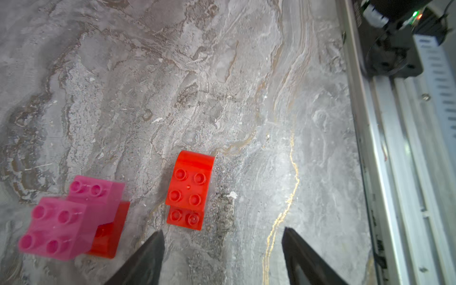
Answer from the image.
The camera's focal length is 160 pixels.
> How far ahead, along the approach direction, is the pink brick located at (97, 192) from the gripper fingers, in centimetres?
3.6
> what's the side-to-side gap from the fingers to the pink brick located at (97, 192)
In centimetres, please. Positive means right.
-10.1
